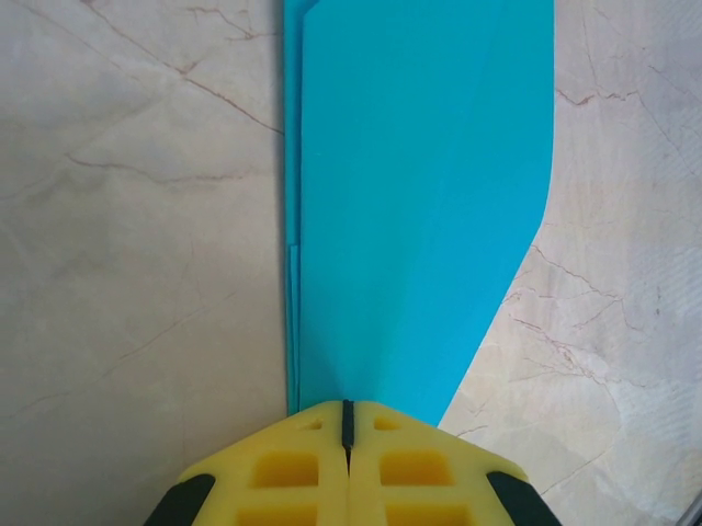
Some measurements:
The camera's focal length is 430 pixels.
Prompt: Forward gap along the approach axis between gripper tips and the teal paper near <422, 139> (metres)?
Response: 0.034 m

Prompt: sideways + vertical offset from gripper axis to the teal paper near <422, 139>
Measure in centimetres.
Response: 1.7 cm to the right, then 5.5 cm up

